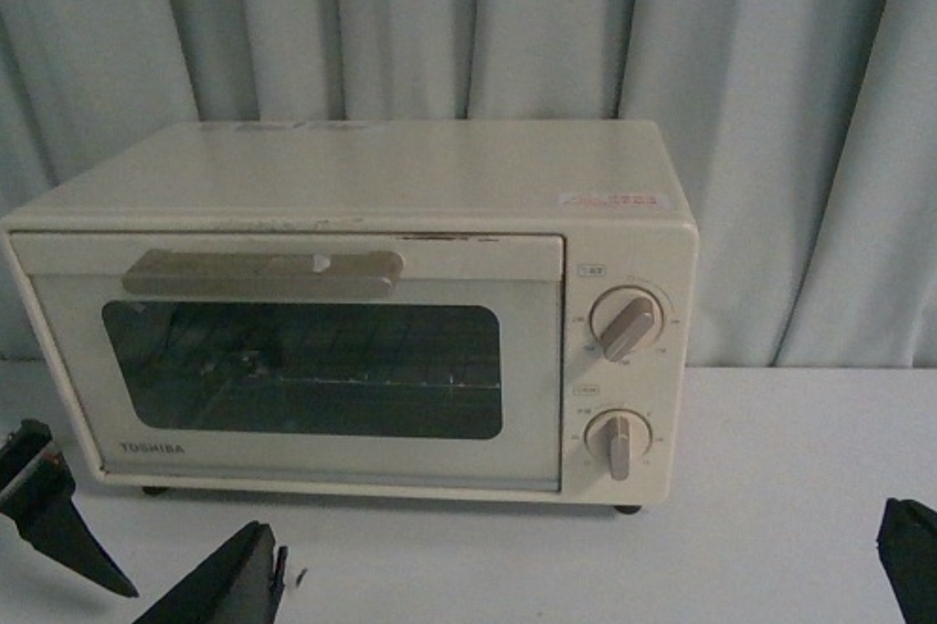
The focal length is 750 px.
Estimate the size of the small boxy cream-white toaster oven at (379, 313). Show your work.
Real size ≈ 35.1 cm
Edge pixels: (29, 313), (689, 313)
Size in pixels = 689 - 29 = 660 px
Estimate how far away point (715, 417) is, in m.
0.567
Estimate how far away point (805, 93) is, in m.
0.504
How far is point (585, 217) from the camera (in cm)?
35.6
